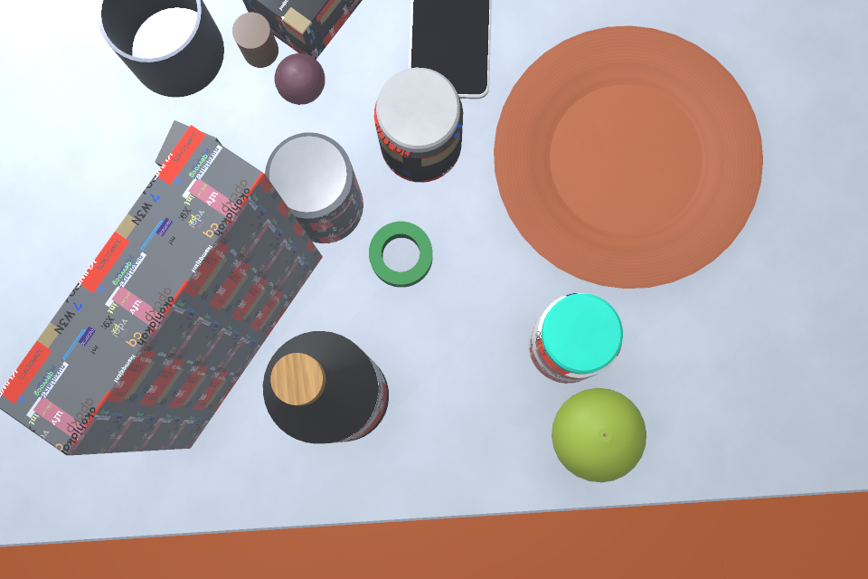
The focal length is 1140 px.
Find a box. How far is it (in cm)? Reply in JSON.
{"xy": [165, 310], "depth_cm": 64.6}
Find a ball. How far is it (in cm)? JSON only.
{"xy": [299, 79], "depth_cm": 94.3}
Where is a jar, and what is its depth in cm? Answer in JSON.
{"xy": [576, 338], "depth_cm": 83.6}
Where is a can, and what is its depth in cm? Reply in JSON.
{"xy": [316, 185], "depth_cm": 84.9}
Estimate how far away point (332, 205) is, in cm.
84.8
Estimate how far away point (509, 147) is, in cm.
96.2
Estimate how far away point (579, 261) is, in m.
0.950
